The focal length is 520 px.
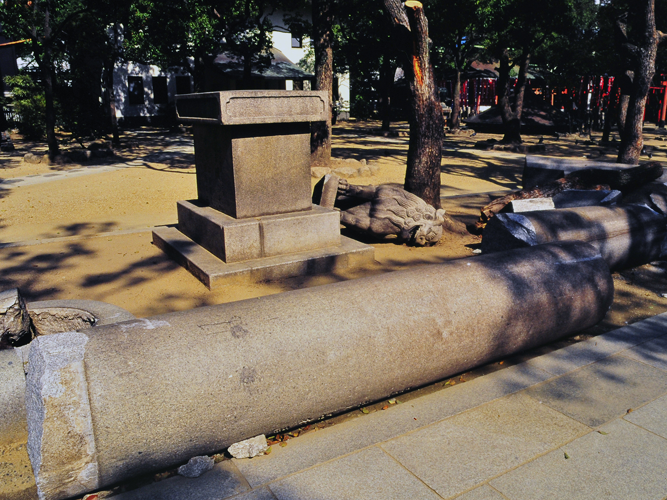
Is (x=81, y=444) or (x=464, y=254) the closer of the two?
(x=81, y=444)

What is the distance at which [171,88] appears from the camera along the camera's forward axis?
95.0 ft

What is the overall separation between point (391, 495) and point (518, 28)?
2080 cm

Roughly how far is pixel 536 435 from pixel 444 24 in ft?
65.6

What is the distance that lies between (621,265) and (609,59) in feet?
60.2

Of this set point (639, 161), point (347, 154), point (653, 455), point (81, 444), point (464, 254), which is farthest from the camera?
point (347, 154)

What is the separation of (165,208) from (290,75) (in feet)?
68.7

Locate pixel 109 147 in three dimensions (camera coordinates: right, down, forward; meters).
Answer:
(-7.30, -3.34, 17.05)

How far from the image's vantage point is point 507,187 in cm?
1157

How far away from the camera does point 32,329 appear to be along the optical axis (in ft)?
11.6

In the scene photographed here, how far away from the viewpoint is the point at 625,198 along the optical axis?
751cm

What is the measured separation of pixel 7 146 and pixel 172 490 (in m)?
19.1

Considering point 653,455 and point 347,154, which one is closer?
point 653,455

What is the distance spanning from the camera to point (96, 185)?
1113 centimetres

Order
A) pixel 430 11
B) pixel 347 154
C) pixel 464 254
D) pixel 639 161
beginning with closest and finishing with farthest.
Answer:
pixel 464 254
pixel 639 161
pixel 347 154
pixel 430 11

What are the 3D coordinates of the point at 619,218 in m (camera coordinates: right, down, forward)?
(3.21, -0.35, 5.93)

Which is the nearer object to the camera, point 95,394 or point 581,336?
point 95,394

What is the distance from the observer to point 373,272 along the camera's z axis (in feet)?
18.9

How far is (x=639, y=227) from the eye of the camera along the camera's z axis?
6017 mm

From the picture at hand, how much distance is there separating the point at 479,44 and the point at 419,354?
30828mm

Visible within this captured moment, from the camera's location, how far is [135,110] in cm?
2773

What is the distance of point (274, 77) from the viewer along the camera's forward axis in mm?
28045

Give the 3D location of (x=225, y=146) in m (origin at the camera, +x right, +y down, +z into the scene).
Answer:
(-1.16, -1.11, 5.61)
